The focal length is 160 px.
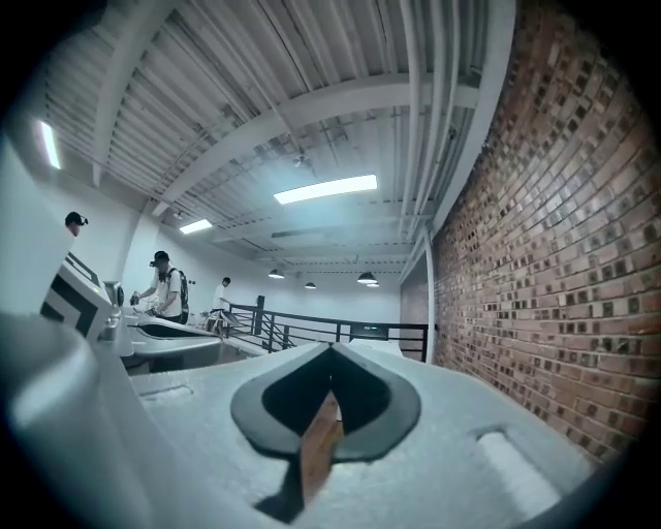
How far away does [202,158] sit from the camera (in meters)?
1.482

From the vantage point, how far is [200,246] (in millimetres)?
3751

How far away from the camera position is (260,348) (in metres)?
2.993

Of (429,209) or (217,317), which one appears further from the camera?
(217,317)

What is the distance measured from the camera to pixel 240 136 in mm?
1249

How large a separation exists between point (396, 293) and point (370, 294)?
1.064m

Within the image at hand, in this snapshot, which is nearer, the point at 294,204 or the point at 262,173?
the point at 262,173

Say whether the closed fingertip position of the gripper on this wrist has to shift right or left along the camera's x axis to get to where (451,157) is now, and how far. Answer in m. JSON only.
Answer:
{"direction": "right", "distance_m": 1.509}

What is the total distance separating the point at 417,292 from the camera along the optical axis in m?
3.580

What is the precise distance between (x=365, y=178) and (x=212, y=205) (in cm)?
327.4

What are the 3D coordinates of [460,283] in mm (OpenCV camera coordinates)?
(1393, 185, 1435)

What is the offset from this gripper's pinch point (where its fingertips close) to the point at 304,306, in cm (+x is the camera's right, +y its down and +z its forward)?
(-128.1, 173.2, 675.6)

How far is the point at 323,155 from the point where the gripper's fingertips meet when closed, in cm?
219.7

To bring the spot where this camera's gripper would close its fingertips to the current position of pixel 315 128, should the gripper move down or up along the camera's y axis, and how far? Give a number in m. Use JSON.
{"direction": "up", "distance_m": 1.550}

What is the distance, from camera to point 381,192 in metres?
2.346

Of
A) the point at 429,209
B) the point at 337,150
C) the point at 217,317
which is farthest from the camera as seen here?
the point at 217,317

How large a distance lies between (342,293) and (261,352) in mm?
4249

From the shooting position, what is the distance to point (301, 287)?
6.999m

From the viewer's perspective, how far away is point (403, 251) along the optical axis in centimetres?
407.9

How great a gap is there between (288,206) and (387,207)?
72.55 inches

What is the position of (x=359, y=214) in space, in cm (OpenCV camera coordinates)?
(47.4, -91.4, 263.6)

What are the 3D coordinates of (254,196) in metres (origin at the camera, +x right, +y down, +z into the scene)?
(-1.446, -1.294, 2.582)

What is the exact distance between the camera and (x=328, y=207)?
286.2 centimetres

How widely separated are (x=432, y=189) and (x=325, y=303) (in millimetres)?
5707

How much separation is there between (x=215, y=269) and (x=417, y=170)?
5554mm

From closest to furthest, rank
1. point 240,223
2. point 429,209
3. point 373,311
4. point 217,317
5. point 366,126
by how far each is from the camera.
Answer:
point 366,126 < point 429,209 < point 217,317 < point 240,223 < point 373,311

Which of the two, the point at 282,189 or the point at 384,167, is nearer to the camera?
the point at 384,167
